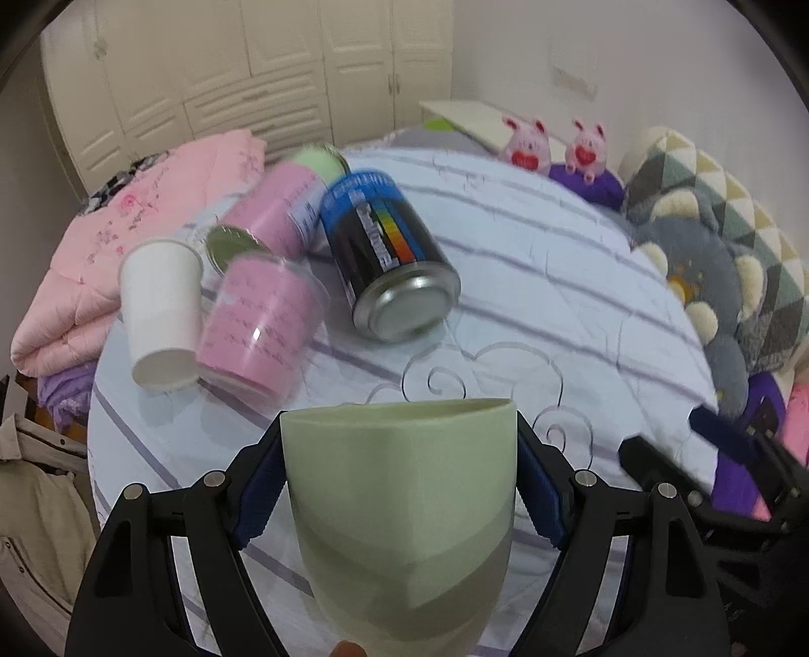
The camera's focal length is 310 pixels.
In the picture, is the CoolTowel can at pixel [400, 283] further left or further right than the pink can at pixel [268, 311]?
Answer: right
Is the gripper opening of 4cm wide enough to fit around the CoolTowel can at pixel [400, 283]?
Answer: nope
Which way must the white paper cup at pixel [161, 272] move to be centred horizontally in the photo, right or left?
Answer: right
